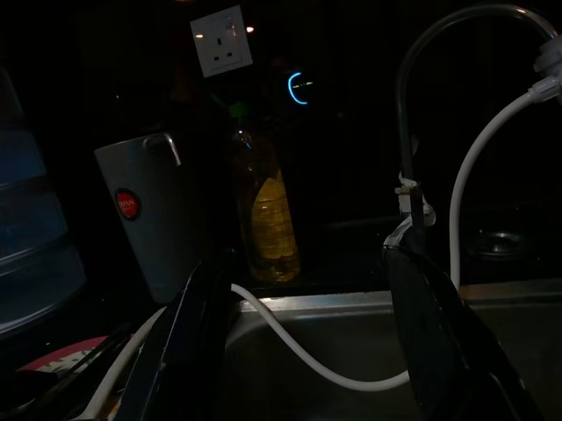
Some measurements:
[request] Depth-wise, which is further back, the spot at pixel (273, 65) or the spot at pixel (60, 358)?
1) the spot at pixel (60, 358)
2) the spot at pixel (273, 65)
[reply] 2)
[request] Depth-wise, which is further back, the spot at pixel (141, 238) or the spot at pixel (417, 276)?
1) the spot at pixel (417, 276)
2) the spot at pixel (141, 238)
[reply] 2)
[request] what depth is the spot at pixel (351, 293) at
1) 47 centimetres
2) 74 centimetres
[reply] 1)
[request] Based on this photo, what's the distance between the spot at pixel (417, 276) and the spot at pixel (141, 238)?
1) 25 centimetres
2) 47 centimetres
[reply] 2)
